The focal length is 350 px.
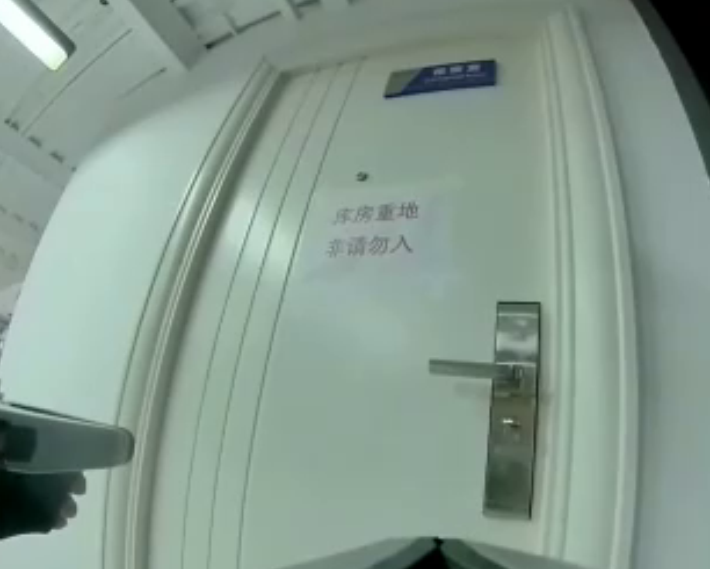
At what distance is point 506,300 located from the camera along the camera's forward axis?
53.0cm

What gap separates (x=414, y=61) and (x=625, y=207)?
2.500ft

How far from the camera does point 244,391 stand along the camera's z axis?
69.8 cm

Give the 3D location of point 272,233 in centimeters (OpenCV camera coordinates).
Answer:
(-19.6, -12.2, 86.1)

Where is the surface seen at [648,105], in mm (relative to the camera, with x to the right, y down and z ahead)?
(576, -412, 550)

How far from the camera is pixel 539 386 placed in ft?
1.45

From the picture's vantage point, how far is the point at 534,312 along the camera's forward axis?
0.50 metres

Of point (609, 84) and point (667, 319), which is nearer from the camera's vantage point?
point (667, 319)

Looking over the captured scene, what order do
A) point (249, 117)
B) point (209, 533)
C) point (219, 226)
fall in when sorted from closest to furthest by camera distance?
1. point (209, 533)
2. point (219, 226)
3. point (249, 117)

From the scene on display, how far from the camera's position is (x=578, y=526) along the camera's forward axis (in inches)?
12.20

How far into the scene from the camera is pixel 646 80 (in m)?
0.58

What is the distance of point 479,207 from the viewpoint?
0.64 m

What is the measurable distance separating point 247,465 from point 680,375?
758 mm

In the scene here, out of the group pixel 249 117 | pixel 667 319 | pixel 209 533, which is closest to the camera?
pixel 667 319

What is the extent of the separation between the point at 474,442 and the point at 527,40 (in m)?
1.04

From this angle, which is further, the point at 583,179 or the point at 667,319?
the point at 583,179

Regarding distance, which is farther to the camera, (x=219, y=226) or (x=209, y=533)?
(x=219, y=226)

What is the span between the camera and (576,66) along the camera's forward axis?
66.3cm

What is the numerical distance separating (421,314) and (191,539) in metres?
0.68

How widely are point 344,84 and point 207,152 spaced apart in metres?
0.45

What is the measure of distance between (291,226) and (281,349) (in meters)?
0.30

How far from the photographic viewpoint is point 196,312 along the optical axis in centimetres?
87.0

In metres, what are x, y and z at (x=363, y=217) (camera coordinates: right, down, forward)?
(0.015, -0.142, 0.752)
